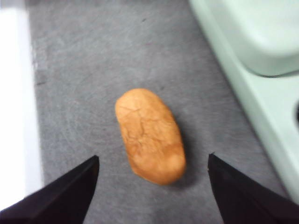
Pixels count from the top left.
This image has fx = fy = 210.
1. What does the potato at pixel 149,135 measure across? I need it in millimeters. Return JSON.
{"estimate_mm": 50}
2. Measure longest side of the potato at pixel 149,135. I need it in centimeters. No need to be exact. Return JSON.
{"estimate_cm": 9}
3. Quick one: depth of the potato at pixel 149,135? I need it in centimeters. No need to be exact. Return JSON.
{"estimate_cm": 18}
